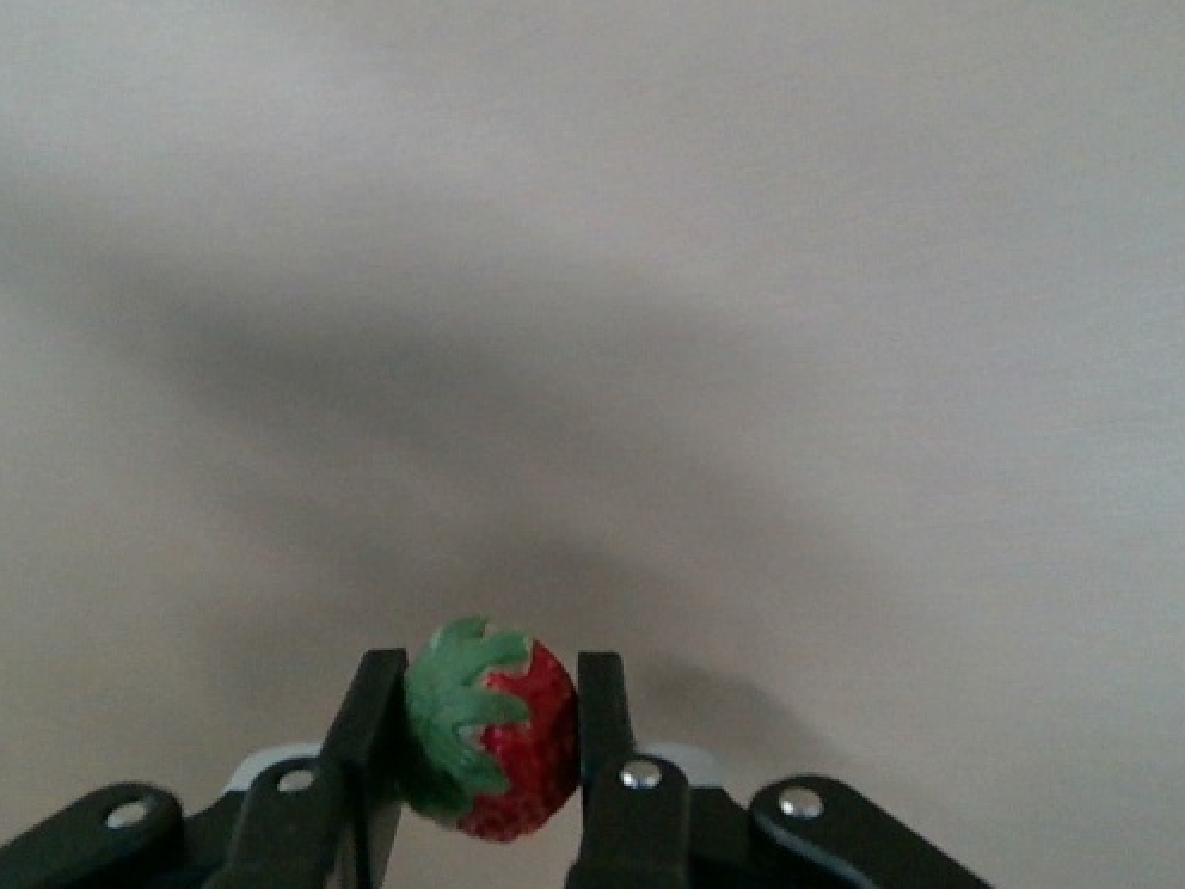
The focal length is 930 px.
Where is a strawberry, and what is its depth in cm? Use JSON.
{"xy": [490, 701], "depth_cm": 13.4}
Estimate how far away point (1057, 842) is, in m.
0.17
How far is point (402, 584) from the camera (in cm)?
21.2
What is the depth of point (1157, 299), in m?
0.17
